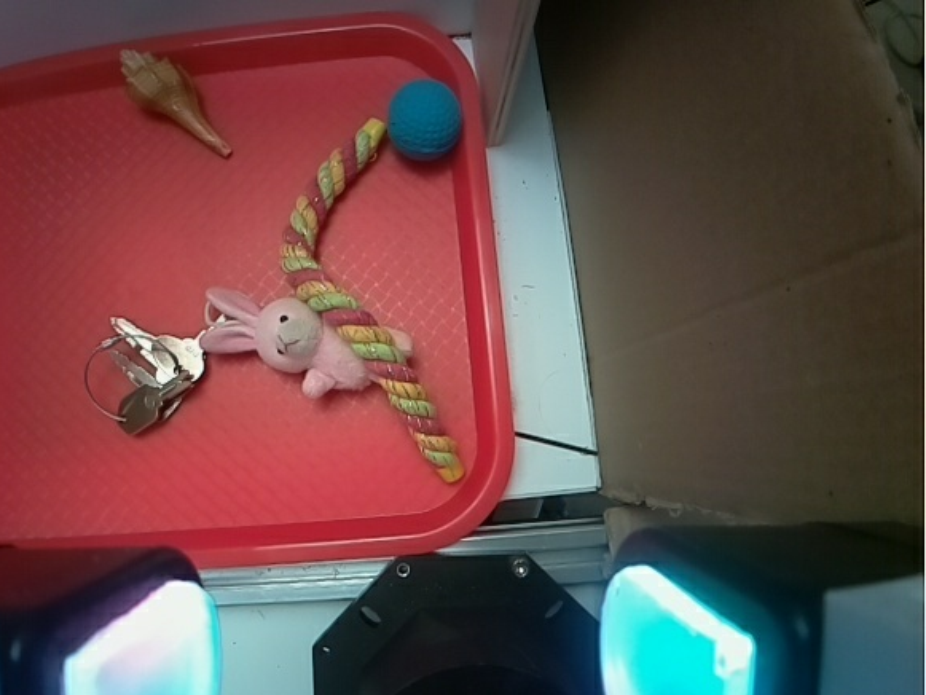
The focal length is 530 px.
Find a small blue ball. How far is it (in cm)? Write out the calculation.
Location: (427, 118)
Endpoints: (424, 78), (424, 160)
Apparent size = 160 - 78 = 82 px
Physical size ≈ 4.2 cm
Depth = focal length * physical size / apparent size = 530 * 4.2 / 82 = 27.1 cm
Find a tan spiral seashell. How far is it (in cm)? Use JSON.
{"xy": [172, 94], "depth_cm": 29.9}
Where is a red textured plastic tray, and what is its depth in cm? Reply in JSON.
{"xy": [32, 238], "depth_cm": 30.7}
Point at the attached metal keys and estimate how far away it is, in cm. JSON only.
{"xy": [147, 378], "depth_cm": 29.4}
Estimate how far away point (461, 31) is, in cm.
31.4
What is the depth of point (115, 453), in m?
0.295
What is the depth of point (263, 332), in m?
0.266
